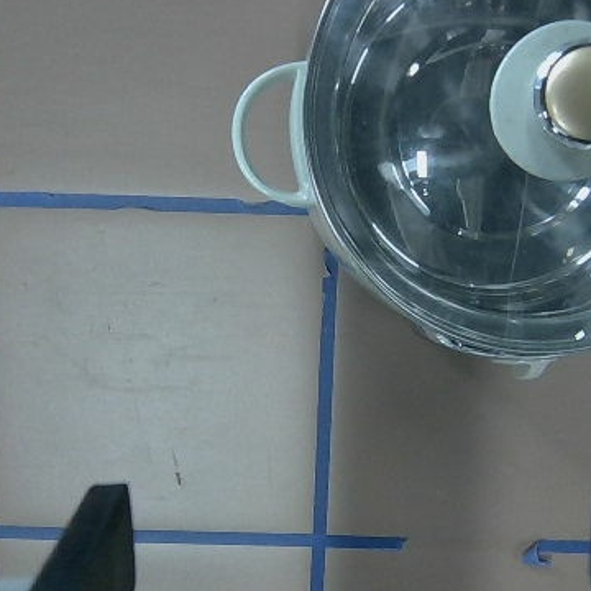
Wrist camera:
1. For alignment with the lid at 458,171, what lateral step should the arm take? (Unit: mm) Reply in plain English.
Laterally, the lid at 458,171 lies away from the gripper tips by 72 mm to the right.
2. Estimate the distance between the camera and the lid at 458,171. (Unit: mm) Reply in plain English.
The lid at 458,171 sits 454 mm from the camera.
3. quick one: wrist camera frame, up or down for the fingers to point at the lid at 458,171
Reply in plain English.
In this camera frame, the fingers aim at the lid at 458,171 once they move up.
